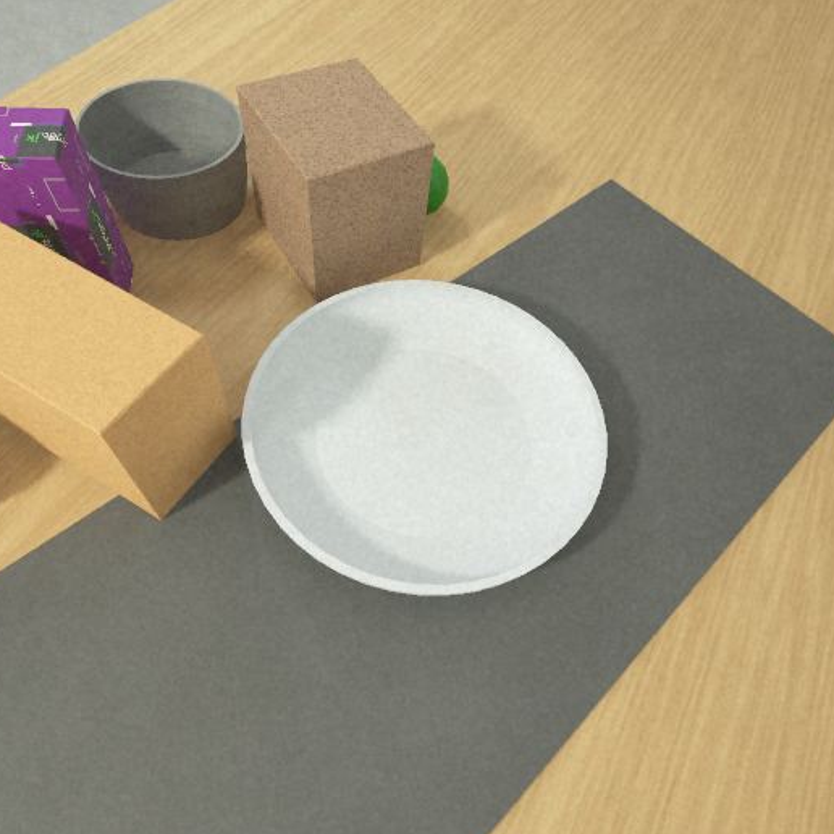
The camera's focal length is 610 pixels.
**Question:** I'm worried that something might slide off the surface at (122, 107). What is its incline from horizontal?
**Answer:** around 85 degrees

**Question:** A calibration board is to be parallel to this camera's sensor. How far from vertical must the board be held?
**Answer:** around 57 degrees

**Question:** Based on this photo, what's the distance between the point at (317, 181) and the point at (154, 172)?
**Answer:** around 0.175 m

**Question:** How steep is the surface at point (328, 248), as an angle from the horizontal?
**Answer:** around 90 degrees

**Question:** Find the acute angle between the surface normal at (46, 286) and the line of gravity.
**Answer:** around 0 degrees

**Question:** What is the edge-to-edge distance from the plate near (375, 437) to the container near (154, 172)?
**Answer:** around 0.102 m

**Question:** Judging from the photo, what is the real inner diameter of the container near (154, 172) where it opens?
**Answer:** around 0.091 m

